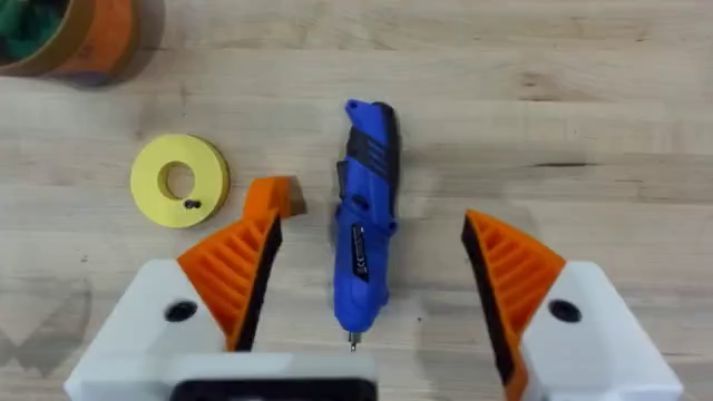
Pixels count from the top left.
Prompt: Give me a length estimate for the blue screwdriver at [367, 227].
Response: 214 mm

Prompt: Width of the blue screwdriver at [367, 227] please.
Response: 53 mm

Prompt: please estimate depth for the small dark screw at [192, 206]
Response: 369 mm

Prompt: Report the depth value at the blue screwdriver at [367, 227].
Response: 347 mm

